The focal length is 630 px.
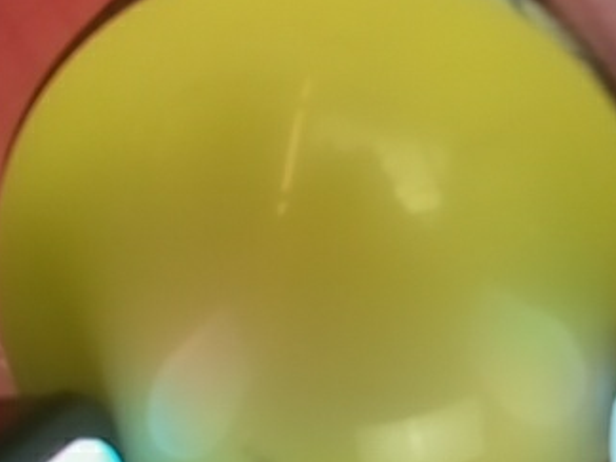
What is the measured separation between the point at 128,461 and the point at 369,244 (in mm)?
34

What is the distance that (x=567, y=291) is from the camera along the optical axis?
0.193 feet

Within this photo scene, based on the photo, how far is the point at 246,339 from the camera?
60mm

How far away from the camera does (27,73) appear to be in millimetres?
92

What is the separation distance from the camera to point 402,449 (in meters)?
0.061

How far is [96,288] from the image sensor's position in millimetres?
63

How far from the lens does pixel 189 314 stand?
6.1 cm

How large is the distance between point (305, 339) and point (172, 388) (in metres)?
0.014

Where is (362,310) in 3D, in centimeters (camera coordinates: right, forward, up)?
(0.5, 5.9, -0.7)

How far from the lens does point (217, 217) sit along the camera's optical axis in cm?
5.9

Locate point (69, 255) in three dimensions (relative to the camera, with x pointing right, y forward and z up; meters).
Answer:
(-0.023, 0.063, -0.002)

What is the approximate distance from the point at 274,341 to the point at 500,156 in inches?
1.07

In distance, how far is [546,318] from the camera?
2.33 inches

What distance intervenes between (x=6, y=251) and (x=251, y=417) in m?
0.031

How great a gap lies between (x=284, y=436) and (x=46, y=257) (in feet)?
0.096

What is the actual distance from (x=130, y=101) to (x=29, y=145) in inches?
0.47

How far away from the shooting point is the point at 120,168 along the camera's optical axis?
0.060 metres

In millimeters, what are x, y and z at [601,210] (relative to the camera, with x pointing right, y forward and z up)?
(28, 58, 2)
